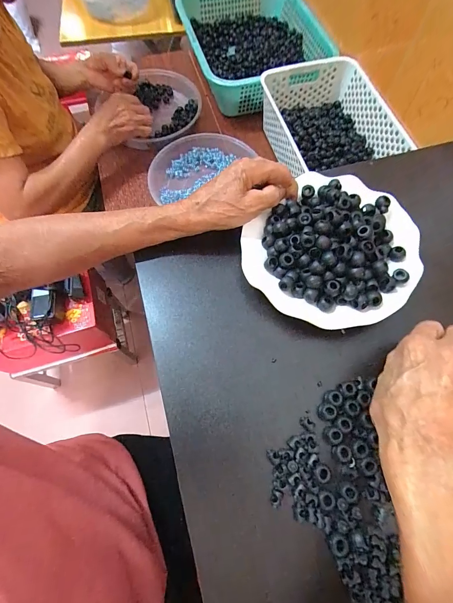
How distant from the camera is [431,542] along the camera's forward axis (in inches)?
6.77

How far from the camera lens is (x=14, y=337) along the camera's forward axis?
752 mm

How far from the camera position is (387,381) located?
24.1 centimetres

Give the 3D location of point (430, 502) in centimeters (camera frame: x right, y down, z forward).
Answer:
(12.0, 11.8, 18.2)

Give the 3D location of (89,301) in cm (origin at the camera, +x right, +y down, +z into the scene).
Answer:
(-33.9, -0.1, 76.7)

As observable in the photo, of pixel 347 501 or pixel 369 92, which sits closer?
pixel 347 501

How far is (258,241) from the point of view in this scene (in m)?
0.335

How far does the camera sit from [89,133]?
1.917 feet

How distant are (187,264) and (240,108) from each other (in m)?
0.526

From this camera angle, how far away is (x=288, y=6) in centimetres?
68.6

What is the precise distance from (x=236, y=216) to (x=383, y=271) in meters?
0.154

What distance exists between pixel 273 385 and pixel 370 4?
1054 millimetres

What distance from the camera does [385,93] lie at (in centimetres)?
57.5

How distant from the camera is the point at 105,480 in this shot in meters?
0.346

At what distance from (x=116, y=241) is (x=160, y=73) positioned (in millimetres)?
667

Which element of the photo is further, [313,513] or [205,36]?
[205,36]

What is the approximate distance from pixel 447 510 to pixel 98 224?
358mm

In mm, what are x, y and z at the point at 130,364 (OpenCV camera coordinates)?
(-331, 219, 1071)

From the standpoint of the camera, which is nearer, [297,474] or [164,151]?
[297,474]

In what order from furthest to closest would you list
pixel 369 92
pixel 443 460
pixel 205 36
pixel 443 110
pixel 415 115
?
pixel 205 36, pixel 369 92, pixel 415 115, pixel 443 110, pixel 443 460

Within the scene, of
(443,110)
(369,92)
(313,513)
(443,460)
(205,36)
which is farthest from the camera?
(205,36)

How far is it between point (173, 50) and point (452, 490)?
3.523 ft

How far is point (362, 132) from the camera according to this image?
636 millimetres
